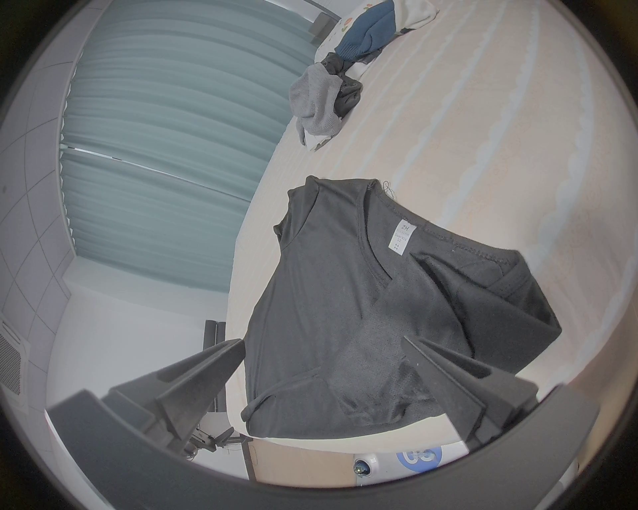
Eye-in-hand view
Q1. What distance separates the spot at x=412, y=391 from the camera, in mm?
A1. ~105 mm

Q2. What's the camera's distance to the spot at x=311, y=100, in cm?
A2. ~29.1 cm

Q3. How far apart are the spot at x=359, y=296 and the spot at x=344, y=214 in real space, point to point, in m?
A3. ~0.117 m

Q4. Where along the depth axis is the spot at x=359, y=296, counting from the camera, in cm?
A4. ~18.4 cm

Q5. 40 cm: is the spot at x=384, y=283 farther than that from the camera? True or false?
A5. false

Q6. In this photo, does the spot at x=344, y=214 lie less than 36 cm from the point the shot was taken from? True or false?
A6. true

